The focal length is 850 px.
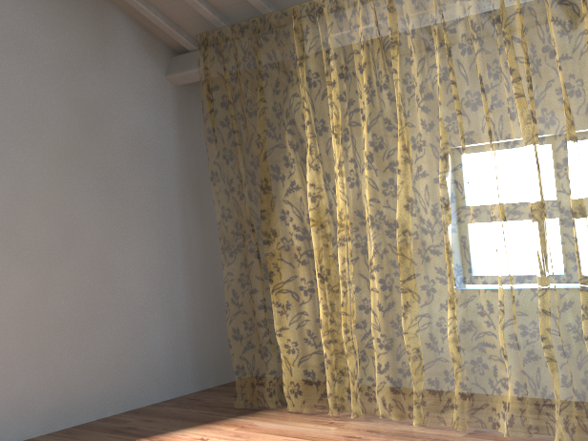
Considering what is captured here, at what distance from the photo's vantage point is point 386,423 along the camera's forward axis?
197 inches

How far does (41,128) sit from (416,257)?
9305mm

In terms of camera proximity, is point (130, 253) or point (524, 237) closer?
point (130, 253)

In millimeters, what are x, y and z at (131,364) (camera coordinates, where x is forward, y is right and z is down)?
(5897, -1131, 996)

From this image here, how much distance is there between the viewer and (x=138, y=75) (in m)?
6.10

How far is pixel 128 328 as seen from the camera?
5.90 metres

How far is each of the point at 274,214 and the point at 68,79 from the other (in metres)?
19.1

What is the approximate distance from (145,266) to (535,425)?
7847 millimetres

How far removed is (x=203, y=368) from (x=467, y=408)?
23.1 feet

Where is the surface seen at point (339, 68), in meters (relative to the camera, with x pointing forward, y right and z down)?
(14.99, 0.81, -2.71)

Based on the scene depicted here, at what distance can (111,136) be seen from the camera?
5.87m

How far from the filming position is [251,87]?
1648 cm

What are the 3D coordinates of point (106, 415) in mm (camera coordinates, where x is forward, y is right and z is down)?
(5710, -1260, 1308)

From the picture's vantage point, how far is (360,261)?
14900mm

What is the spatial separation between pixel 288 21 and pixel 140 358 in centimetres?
1019

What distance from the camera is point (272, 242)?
24.4 m

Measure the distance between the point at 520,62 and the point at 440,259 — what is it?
3399mm

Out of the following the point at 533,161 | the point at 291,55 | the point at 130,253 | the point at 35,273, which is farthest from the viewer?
the point at 533,161

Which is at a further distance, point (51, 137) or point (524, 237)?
point (524, 237)

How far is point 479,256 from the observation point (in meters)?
13.0

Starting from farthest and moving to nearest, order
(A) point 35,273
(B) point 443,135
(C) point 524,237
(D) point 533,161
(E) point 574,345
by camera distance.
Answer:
1. (B) point 443,135
2. (D) point 533,161
3. (C) point 524,237
4. (E) point 574,345
5. (A) point 35,273

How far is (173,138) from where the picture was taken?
249 inches

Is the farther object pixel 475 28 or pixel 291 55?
pixel 291 55
